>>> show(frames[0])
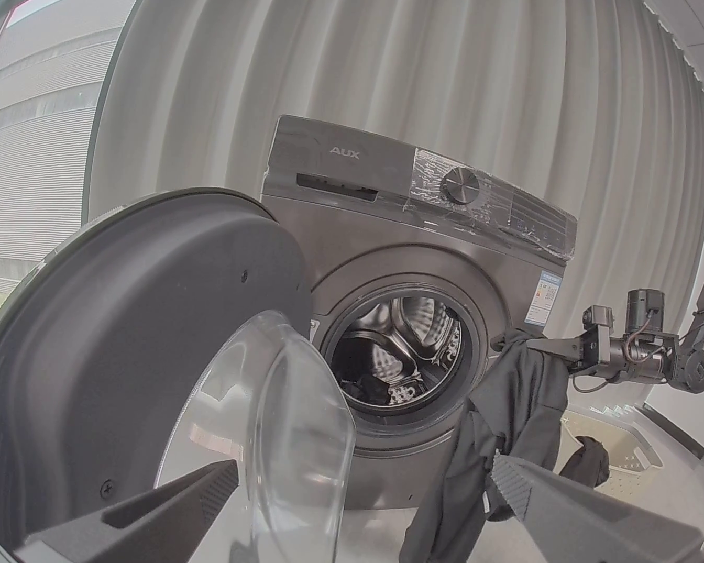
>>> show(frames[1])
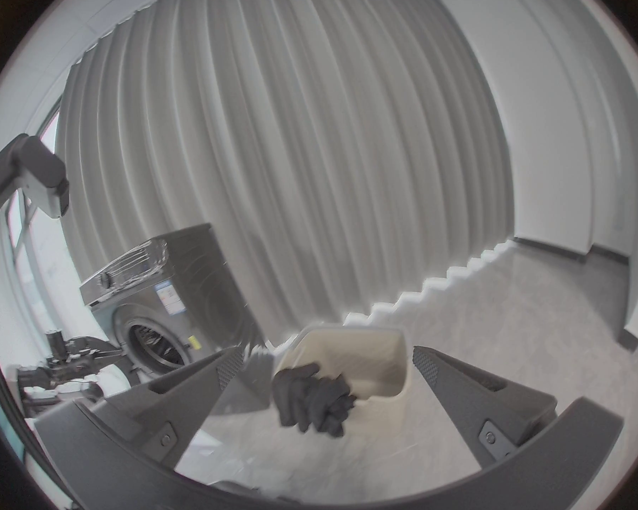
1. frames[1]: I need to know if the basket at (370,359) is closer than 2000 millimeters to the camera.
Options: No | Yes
Yes
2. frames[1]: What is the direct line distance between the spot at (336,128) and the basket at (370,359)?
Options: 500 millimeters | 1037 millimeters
1037 millimeters
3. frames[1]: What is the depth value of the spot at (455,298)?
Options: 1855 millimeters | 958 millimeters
958 millimeters
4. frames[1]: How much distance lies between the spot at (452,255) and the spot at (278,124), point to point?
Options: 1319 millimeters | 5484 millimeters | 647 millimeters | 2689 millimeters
1319 millimeters
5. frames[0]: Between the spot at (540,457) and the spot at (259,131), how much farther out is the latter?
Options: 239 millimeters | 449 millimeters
449 millimeters
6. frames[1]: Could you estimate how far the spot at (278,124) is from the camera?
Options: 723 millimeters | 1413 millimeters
723 millimeters
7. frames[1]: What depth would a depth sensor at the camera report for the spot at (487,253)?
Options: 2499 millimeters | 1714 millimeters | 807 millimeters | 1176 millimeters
1176 millimeters
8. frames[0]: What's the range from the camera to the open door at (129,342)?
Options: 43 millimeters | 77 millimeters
77 millimeters
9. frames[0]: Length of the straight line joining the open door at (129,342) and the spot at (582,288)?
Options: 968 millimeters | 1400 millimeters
1400 millimeters
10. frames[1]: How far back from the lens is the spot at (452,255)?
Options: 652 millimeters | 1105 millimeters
1105 millimeters
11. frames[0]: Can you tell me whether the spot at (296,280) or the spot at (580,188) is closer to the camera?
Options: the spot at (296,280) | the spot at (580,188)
the spot at (296,280)
